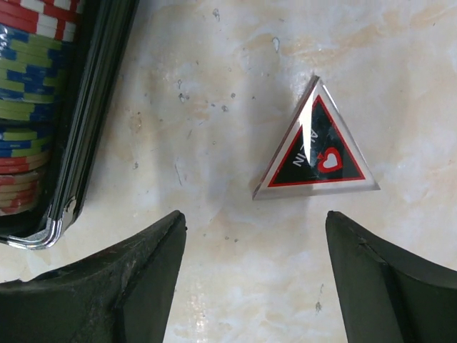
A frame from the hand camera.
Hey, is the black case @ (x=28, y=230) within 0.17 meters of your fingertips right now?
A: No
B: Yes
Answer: B
